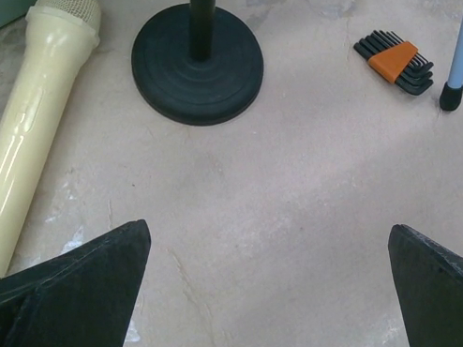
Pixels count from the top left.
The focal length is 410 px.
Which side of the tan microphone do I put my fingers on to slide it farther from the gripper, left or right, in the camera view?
Right.
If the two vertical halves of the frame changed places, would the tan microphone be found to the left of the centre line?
No.
